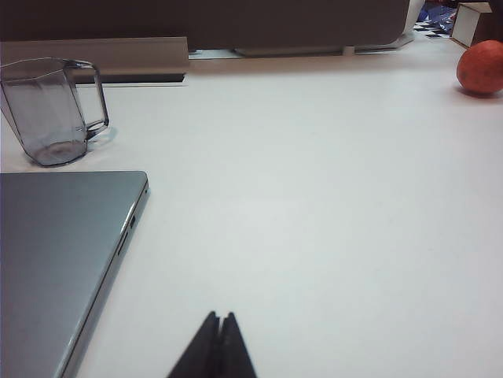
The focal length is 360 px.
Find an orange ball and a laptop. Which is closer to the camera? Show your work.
Orange ball: at (481, 66), depth ≈ 51.7 cm
Laptop: at (59, 252), depth ≈ 26.9 cm
Depths: 26.9 < 51.7
Answer: laptop
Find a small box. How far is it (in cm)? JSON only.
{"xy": [475, 22], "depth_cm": 73.0}
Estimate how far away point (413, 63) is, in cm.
67.8
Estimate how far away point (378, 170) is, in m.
0.386
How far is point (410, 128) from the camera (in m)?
0.462
